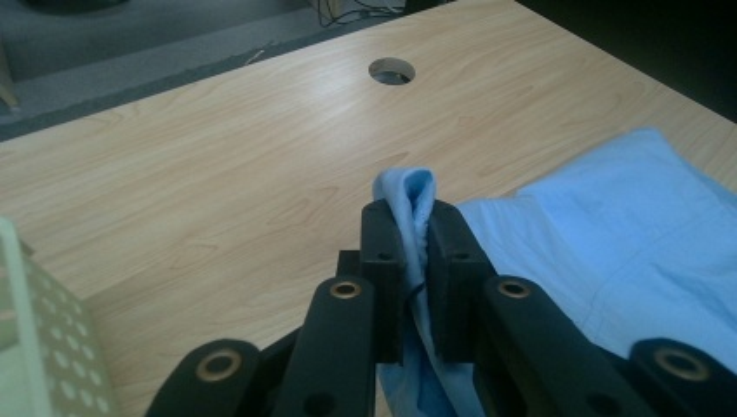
Operator: How far from the camera would you say pixel (138, 87) is? I need it in cm. Answer in JSON.
Robot: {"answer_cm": 124.9}
Operator: How far from the camera would you say pixel (230, 139) is? I need it in cm. Answer in JSON.
Robot: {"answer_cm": 32.4}
Operator: How far from the camera would you say pixel (75, 277) is? I need it in cm. Answer in JSON.
Robot: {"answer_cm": 24.2}
Operator: How far from the camera would you say pixel (209, 39) is? I need it in cm. Answer in JSON.
Robot: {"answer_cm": 144.3}
Operator: How far from the camera would you say pixel (18, 150) is? I need it in cm. Answer in JSON.
Robot: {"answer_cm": 30.2}
Operator: How far from the camera would you say pixel (242, 59) is? I need it in cm. Answer in JSON.
Robot: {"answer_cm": 137.3}
Operator: Please report the distance between the lens and pixel (437, 65). I need it in cm. Answer in JSON.
Robot: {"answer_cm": 40.9}
